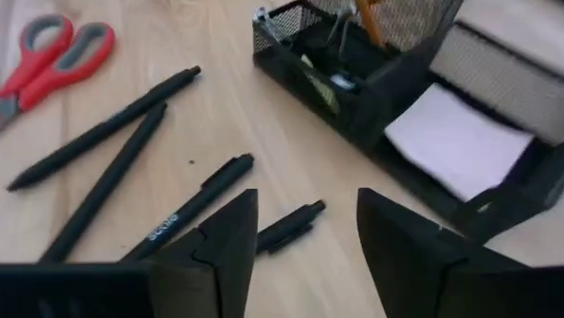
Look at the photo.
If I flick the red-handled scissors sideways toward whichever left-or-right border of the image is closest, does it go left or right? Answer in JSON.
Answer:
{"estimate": "left"}
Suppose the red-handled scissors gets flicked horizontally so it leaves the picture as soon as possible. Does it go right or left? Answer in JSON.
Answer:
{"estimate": "left"}
